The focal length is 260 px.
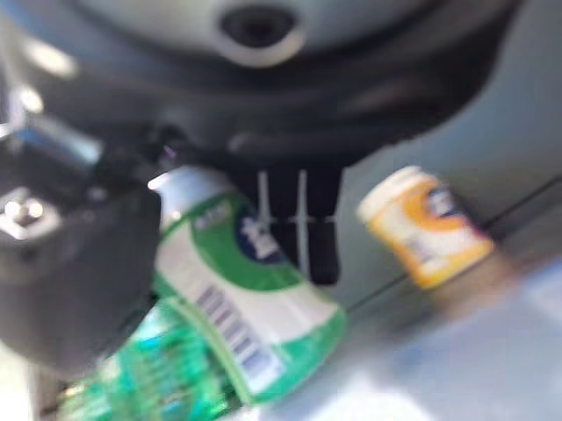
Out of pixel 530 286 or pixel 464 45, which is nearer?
pixel 464 45

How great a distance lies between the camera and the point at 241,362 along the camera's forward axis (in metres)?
0.07

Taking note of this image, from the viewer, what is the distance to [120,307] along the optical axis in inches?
2.72

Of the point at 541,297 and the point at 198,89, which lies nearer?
the point at 198,89

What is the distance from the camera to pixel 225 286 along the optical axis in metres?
0.08

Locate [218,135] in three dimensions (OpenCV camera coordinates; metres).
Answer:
(-0.015, -0.020, 0.062)

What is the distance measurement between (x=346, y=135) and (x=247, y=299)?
0.171 feet

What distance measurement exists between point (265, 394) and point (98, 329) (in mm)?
46

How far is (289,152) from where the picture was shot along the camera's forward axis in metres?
0.07

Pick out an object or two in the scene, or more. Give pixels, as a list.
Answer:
- canister [254,298]

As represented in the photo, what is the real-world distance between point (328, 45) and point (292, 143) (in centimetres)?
2.4

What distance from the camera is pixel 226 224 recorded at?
80 mm

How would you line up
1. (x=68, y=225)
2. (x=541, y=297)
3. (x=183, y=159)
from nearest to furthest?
(x=68, y=225), (x=183, y=159), (x=541, y=297)

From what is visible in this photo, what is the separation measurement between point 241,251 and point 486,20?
0.07m

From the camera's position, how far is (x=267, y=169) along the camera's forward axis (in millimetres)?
88

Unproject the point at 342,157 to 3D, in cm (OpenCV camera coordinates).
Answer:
(1.9, -1.9, 7.9)

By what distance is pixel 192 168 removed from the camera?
0.268 ft

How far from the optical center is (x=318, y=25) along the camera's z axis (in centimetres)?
4.5
